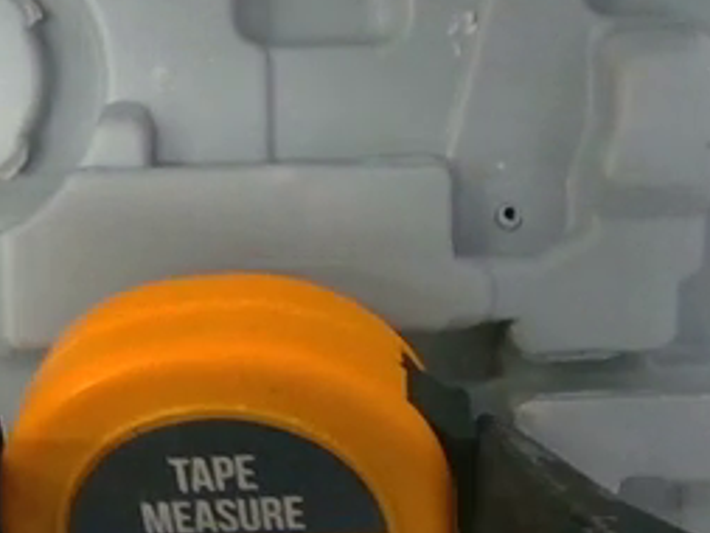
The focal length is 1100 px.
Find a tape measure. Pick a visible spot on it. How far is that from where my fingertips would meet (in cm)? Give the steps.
Where the fingertips would meet: at (226, 441), depth ≈ 14.9 cm
Tape measure: at (225, 486), depth ≈ 12.8 cm
Ahead = object depth - fingertip depth = 12.8 - 14.9 = -2.1 cm
Right of the fingertips ≈ 0.0 cm
Down from the fingertips ≈ 0.3 cm
Distance = √(ahead² + right² + down²) = √((-2.1)² + 0.0² + 0.3²) = 2.1 cm
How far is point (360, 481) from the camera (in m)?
0.127
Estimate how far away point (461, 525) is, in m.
0.136
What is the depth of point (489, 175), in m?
0.155
